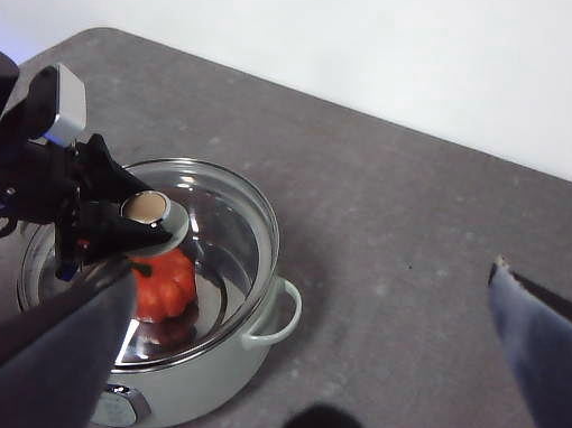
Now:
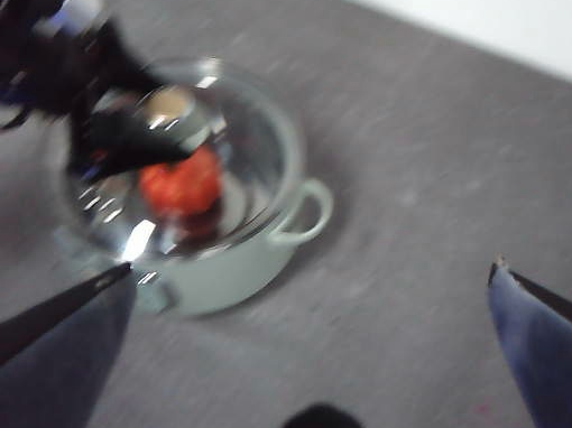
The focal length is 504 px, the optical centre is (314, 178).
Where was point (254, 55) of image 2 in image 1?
[229, 155]
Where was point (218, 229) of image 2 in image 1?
[192, 334]
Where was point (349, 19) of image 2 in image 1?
[318, 118]
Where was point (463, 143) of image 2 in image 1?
[430, 232]
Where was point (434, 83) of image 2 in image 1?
[400, 175]
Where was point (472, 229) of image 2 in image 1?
[443, 317]
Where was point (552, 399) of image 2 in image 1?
on the gripper
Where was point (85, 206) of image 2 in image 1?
hidden
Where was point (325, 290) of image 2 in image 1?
[301, 390]
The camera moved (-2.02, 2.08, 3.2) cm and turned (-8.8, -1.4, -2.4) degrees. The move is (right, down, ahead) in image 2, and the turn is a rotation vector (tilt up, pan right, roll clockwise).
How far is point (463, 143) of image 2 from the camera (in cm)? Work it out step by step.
In image 1: (430, 232)
Lens distortion: small
With the camera's turn undone = (430, 232) rotated by (8.8, 1.4, 2.4) degrees = (442, 160)
Disparity in x = 442 − 463 = -21 px
Pixels from centre = 442 − 314 = 128 px
Depth = (focal length × move right − pixels from centre × move ahead) ÷ disparity = (504 × (-2.02) − 128 × 3.2) ÷ (-21) = (-1018.08 − 409.6) ÷ (-21) = -1427.68 ÷ (-21) = 68.0 cm
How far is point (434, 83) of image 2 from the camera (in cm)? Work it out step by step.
In image 1: (400, 175)
Lens distortion: small
With the camera's turn undone = (400, 175) rotated by (8.8, 1.4, 2.4) degrees = (416, 101)
Disparity in x = 416 − 434 = -18 px
Pixels from centre = 416 − 314 = 102 px
Depth = (focal length × move right − pixels from centre × move ahead) ÷ disparity = (504 × (-2.02) − 102 × 3.2) ÷ (-18) = (-1018.08 − 326.4) ÷ (-18) = -1344.48 ÷ (-18) = 74.7 cm
